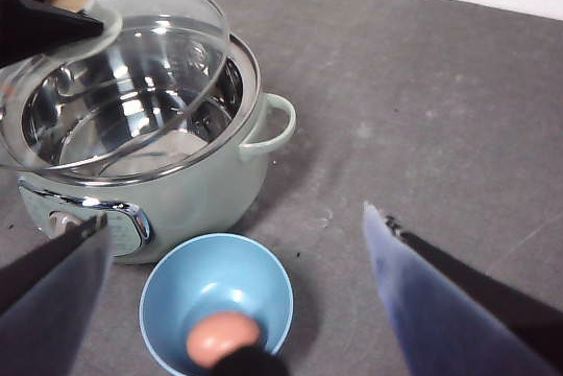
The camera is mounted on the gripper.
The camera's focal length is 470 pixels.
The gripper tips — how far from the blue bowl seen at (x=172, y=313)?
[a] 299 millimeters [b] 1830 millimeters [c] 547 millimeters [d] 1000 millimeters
a
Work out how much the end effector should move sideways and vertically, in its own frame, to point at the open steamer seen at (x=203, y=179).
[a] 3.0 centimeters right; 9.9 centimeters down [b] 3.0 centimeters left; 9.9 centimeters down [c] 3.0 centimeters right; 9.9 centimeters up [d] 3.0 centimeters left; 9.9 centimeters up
b
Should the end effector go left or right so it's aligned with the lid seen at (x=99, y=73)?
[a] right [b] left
b
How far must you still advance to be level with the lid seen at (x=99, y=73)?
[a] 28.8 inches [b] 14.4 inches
b
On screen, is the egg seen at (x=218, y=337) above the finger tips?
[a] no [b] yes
a
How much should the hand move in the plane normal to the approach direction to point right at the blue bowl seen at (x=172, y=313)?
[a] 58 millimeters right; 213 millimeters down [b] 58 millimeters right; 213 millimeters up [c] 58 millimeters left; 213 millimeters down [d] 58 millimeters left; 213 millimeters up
c
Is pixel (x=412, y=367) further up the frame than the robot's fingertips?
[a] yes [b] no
b
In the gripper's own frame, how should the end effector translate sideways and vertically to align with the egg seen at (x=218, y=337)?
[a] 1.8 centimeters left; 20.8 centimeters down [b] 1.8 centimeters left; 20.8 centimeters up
a
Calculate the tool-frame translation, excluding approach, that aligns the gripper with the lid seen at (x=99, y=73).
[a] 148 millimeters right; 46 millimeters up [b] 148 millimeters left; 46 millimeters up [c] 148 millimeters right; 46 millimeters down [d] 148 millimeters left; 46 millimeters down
d
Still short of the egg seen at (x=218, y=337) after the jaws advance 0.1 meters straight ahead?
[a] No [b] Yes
b
